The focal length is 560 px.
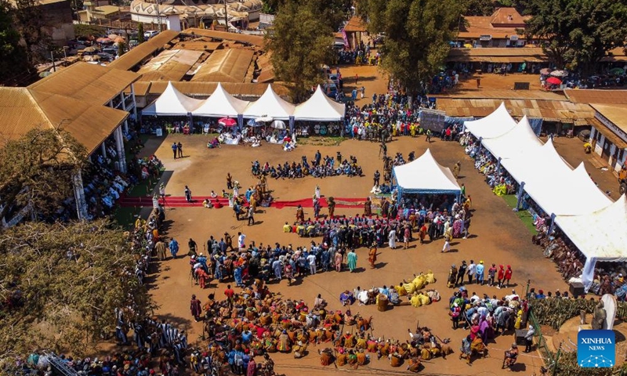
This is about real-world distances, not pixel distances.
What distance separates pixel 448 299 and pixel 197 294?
29.4 feet

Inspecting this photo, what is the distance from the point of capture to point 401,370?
16562 millimetres

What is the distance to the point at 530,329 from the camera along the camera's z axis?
1736 centimetres

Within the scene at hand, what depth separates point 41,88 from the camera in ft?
91.8

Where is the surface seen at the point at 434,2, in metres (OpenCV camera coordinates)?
(8.36, -12.80, 38.81)

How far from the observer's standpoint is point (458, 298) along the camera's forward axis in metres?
18.4

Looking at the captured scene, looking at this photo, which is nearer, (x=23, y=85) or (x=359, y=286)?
(x=359, y=286)

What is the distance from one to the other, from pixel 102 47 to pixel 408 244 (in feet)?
174

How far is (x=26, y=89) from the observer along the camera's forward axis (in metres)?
25.7

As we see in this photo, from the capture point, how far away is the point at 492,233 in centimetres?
2453

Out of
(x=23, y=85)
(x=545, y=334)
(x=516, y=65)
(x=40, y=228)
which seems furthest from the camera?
(x=516, y=65)

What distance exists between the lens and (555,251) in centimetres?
2242

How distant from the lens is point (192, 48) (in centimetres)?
5519

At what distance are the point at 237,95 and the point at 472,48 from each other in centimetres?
2680

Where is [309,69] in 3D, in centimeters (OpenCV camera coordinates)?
(-30, -822, 3894)

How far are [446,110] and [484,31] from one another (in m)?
30.7

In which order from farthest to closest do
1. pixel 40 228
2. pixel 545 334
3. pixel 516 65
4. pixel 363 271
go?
pixel 516 65 > pixel 363 271 > pixel 545 334 > pixel 40 228

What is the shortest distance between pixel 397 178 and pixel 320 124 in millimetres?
11810

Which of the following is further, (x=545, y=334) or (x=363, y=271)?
(x=363, y=271)

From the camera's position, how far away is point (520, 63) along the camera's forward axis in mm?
54250

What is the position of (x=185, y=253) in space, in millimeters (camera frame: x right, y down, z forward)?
(-5231, 2672, 22953)

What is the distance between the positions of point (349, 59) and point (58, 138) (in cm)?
4451

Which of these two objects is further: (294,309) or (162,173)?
(162,173)
